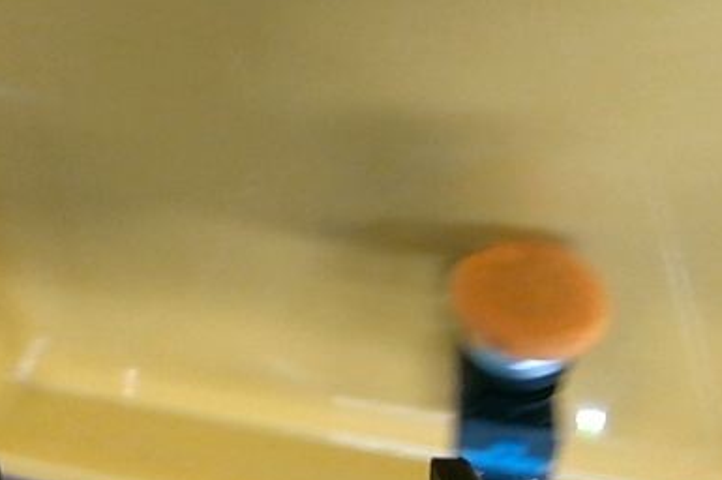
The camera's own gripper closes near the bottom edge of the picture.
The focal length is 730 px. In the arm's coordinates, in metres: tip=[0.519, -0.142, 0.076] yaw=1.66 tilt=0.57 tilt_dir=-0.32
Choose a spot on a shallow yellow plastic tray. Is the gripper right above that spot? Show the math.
Shallow yellow plastic tray: pixel (154, 64)
Going straight down, the gripper lands at: (291, 247)
Error right in the picture ≈ -0.039 m
Error up in the picture ≈ 0.060 m
Picture right, in the arm's axes = (cos(yaw), sin(yaw)) = (cos(1.66), sin(1.66)) = (-0.089, 0.996)
Picture up, in the arm's axes = (-sin(yaw), cos(yaw)) = (-0.996, -0.089)
Move = error right × picture right + error up × picture up = -0.039 × (-0.089, 0.996) + 0.060 × (-0.996, -0.089) = (-0.056, -0.044) m
New position = tip + move = (0.519, -0.142) + (-0.056, -0.044) = (0.463, -0.186) m
Distance to move = √((-0.056)² + (-0.044)²) = 0.071 m
Lined up (within 0.02 m)? 0.071 ≥ 0.02, so no
